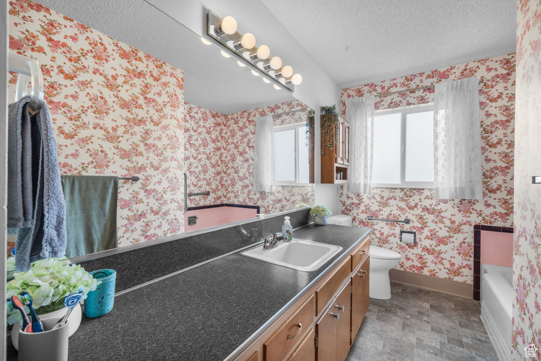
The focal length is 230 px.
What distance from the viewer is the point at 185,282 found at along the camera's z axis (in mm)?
987

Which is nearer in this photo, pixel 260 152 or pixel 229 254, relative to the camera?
pixel 229 254

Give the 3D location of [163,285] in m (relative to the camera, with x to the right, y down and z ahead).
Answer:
(-0.44, 0.43, 0.96)

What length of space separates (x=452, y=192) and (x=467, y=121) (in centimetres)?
73

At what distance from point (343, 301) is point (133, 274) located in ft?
3.82

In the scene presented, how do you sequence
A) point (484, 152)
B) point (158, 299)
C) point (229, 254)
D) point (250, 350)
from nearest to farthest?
point (250, 350) < point (158, 299) < point (229, 254) < point (484, 152)

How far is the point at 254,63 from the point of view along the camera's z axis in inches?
61.1

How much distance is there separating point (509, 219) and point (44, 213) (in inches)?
129

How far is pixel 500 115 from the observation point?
2285 mm

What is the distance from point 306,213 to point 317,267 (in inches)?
42.1

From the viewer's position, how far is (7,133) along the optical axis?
0.36m

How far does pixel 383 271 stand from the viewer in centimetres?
239

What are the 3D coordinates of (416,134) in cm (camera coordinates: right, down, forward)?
(170, -53, 271)

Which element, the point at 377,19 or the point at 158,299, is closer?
the point at 158,299

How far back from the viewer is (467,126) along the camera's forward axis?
2338 millimetres

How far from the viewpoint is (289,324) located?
0.85m

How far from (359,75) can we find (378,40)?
641mm

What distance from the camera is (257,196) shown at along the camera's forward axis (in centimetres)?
157

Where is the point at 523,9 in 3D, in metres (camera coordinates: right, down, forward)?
(1.11, -0.75, 1.03)

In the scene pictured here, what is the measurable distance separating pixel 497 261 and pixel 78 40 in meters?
3.43

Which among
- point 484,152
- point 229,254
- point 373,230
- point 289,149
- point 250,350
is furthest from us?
point 373,230

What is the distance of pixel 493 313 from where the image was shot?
73.3 inches

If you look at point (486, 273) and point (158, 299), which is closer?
point (158, 299)
